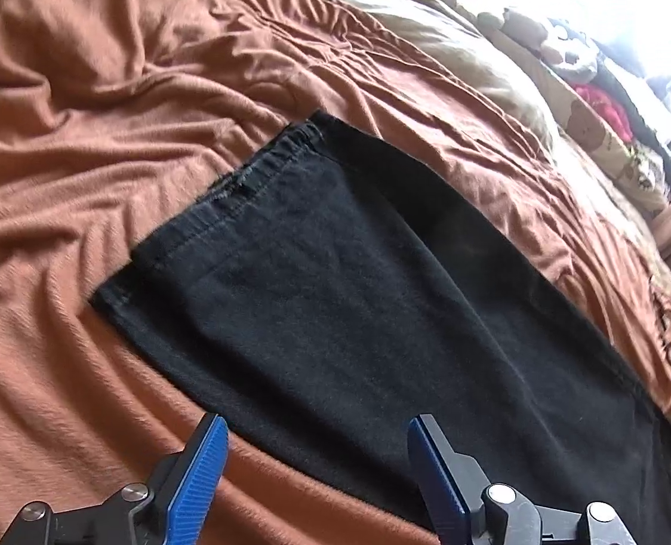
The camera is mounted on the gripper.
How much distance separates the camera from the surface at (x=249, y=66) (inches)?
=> Around 12.8in.
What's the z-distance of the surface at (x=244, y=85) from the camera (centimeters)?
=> Around 32.2cm.
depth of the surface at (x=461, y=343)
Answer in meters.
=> Around 0.233m.
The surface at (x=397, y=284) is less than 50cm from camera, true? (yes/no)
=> Yes.
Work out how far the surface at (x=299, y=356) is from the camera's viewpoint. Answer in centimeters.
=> Around 18.3cm.
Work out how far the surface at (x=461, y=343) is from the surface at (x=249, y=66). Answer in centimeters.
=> Around 32.2cm.
